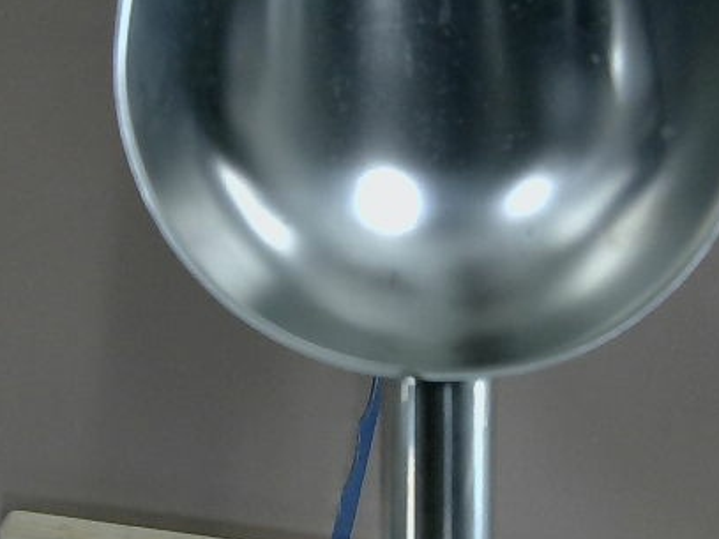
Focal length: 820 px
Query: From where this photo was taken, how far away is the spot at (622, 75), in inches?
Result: 5.7 in
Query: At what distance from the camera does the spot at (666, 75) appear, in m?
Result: 0.144 m
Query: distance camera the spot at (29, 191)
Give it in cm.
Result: 38.5 cm
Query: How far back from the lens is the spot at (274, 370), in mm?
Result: 416 mm
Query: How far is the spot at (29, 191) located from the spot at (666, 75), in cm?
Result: 31.9 cm
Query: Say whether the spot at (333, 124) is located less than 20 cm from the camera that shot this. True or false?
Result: true
